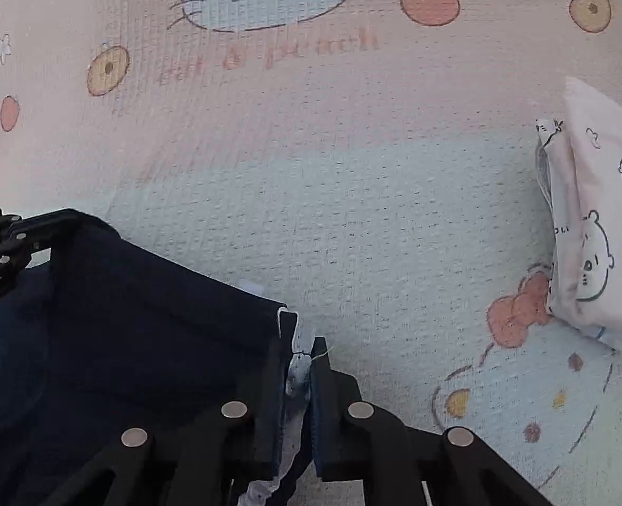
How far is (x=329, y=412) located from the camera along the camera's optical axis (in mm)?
79

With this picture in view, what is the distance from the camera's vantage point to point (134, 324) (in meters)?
0.148

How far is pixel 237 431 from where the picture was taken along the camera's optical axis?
0.228 feet

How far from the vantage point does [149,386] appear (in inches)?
5.43

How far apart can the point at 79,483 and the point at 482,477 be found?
0.296ft

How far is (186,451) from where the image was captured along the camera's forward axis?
0.193 feet

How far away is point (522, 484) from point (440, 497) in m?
0.020

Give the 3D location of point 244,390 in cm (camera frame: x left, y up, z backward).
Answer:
(1.9, -3.9, -8.5)

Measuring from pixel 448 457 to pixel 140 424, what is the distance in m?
0.144

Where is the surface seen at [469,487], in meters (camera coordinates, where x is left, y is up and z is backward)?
(-0.034, -0.048, -0.049)

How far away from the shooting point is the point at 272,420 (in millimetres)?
74

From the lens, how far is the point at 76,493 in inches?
1.61

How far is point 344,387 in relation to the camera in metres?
0.091

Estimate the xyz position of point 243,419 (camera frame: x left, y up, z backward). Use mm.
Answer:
(16, -41, -72)

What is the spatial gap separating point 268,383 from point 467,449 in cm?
5.7

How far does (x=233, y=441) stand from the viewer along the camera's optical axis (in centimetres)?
6.7

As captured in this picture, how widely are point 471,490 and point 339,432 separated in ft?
0.118
